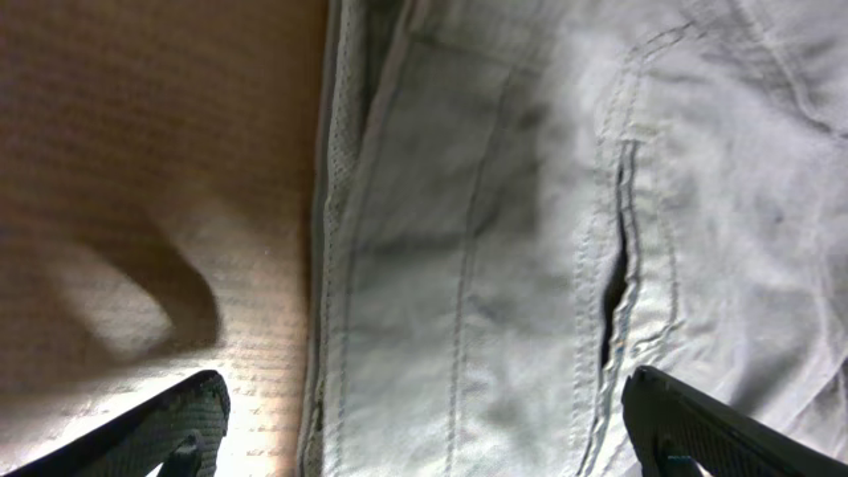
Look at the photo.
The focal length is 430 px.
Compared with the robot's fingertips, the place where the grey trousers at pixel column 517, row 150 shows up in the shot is higher.
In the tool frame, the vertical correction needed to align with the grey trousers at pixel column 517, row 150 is 4 cm up.
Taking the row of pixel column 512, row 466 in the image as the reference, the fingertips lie above it.
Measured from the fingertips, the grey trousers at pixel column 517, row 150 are 8 cm away.
